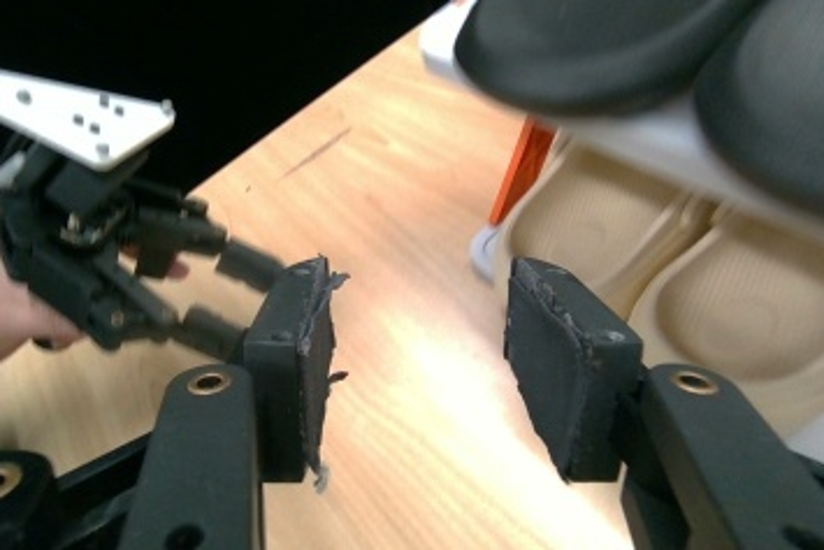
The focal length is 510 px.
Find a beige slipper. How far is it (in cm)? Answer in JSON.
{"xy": [600, 219], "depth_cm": 30.0}
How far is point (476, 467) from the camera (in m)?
0.277
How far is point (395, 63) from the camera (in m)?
0.534
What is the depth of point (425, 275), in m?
0.363
